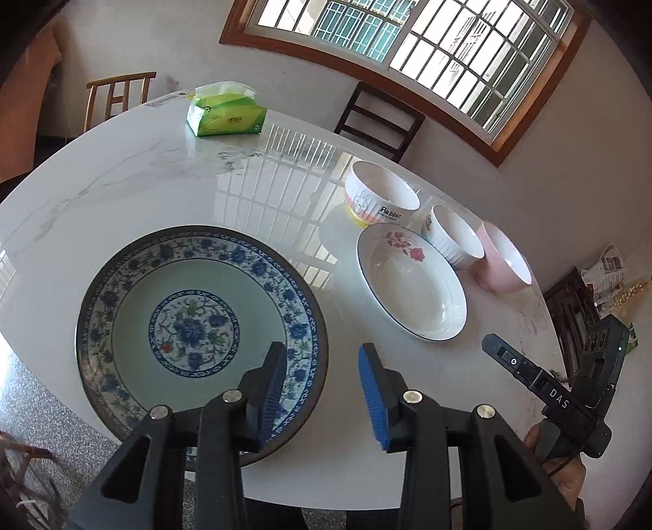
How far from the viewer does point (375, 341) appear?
0.788 ft

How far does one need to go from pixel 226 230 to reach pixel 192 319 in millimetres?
87

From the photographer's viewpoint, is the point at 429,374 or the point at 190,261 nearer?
the point at 190,261

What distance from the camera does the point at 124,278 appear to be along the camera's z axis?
0.155m

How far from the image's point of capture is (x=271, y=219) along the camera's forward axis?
285 millimetres

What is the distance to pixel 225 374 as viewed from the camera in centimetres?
16.0

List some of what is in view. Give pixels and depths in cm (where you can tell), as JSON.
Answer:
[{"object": "blue-and-white plate", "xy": [196, 326], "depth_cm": 17.1}, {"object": "pink bowl", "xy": [505, 257]}, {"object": "white marble table", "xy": [122, 184], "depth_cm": 22.8}, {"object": "green tissue pack", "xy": [226, 114], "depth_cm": 33.6}, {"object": "ribbed white bowl", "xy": [452, 237]}, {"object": "dark chair", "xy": [379, 118], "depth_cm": 93.2}]

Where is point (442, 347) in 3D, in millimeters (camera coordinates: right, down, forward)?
(147, 79, 272)

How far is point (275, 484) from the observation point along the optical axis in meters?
0.132

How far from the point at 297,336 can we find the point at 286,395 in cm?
4.9

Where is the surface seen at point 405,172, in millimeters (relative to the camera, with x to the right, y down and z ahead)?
(220, -288, 588)

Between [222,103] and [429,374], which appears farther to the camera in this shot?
[222,103]

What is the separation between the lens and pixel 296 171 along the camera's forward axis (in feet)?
1.227

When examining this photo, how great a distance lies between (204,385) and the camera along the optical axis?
149mm

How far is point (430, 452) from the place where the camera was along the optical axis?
0.051 m

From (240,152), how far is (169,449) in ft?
1.336

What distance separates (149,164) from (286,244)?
24.3cm

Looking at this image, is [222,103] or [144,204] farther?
[222,103]
